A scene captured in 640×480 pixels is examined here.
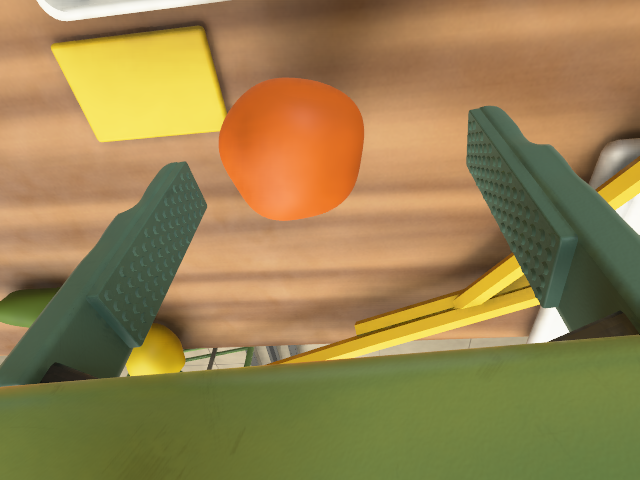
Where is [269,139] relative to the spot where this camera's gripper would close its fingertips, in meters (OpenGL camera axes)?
(-0.023, 0.012, -0.012)

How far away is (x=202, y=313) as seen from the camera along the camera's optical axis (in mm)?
378

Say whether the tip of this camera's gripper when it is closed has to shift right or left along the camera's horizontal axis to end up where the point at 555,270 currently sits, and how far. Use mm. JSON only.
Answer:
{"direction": "right", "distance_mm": 49}

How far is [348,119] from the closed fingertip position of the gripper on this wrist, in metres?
0.034

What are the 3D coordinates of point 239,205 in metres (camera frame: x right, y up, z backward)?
(-0.063, 0.027, -0.293)

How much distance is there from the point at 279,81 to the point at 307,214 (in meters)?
0.061

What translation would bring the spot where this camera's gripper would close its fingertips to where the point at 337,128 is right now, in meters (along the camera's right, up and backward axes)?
(0.006, 0.018, -0.017)

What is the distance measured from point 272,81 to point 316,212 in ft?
0.205

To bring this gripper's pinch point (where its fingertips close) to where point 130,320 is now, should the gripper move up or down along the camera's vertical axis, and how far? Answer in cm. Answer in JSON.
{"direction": "down", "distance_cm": 5.1}

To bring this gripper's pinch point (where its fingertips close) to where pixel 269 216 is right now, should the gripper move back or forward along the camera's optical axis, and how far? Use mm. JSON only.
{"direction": "forward", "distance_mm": 39}

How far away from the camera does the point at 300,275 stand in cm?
33.9

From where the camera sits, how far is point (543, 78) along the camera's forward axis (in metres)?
0.226

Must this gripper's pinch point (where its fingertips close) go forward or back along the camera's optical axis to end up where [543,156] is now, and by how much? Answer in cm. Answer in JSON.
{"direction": "back", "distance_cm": 4.7}

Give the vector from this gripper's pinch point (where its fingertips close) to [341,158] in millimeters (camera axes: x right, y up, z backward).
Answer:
(8, 7, -25)

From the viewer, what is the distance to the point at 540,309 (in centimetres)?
34.6

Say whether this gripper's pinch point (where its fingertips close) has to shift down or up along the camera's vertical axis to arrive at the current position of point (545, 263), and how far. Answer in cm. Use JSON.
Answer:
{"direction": "down", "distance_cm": 3.5}

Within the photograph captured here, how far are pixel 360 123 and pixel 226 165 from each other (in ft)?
0.216

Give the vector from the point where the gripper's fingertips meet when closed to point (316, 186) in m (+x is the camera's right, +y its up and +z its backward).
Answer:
(-0.003, -0.005, -0.024)

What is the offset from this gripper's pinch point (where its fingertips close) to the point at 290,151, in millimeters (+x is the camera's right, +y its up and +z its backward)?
(-14, 7, -13)

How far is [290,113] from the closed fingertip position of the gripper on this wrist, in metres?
0.027
